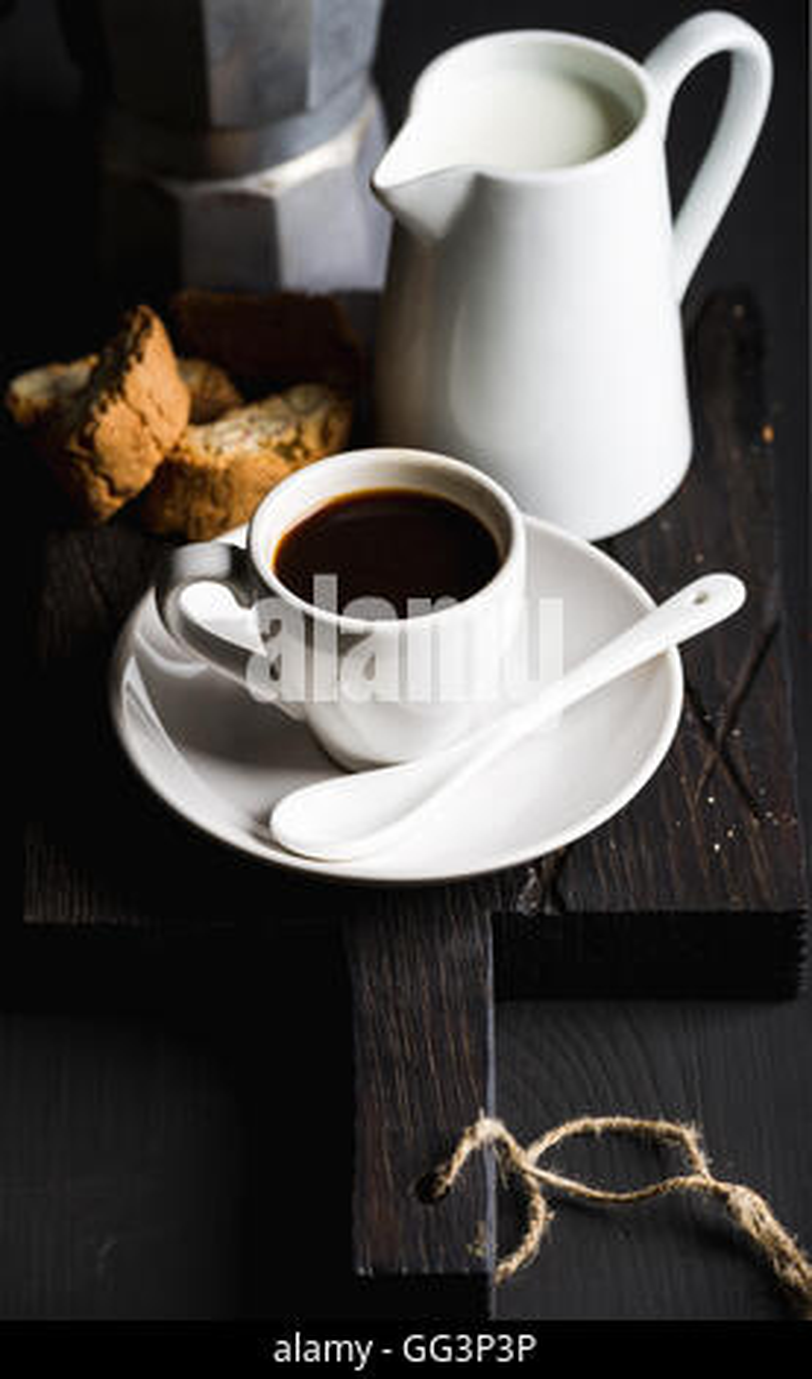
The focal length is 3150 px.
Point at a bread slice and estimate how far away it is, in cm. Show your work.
Position in the image: (118, 421)
Edge pixels: (80, 511), (159, 321)
Span in the image = √((159 - 80)² + (511 - 321)²) = 206 px
Physical span ≈ 4.9 cm
Depth = focal length · physical span / span in the image = 3150 · 4.9 / 206 = 74.9 cm
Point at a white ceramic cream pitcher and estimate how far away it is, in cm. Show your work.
Position in the image: (555, 265)
Edge pixels: (520, 506), (590, 42)
Span in the image = √((590 - 520)² + (506 - 42)²) = 469 px
Physical span ≈ 10.8 cm
Depth = focal length · physical span / span in the image = 3150 · 10.8 / 469 = 72.5 cm
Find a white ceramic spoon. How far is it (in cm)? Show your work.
Position in the image: (435, 776)
Edge pixels: (282, 846), (740, 588)
Span in the image = √((740 - 282)² + (846 - 588)²) = 526 px
Physical span ≈ 11.3 cm
Depth = focal length · physical span / span in the image = 3150 · 11.3 / 526 = 67.7 cm
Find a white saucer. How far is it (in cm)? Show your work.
Position in the image: (488, 811)
Edge pixels: (124, 746), (675, 723)
Span in the image = √((675 - 124)² + (746 - 723)²) = 551 px
Physical span ≈ 12.1 cm
Depth = focal length · physical span / span in the image = 3150 · 12.1 / 551 = 69.2 cm
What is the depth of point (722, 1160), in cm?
67.7
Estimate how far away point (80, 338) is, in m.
0.842
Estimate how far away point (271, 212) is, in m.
0.823
